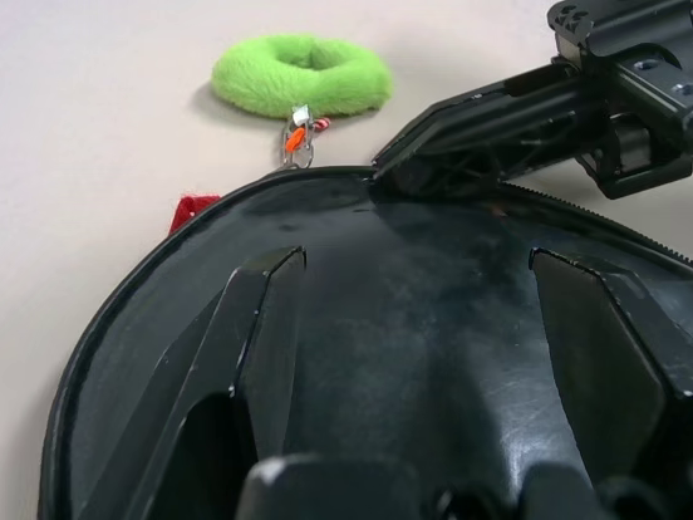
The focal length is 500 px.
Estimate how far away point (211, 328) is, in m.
0.069
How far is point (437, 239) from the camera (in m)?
0.166
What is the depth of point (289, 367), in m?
0.093
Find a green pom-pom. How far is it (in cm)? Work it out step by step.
Location: (280, 73)
Edges: (212, 77), (389, 77)
Size in pixels = 389 - 212 = 177 px
Real size: about 8.0 cm
Distance = focal length * real size / size in pixels = 500 * 8.0 / 177 = 22.6 cm
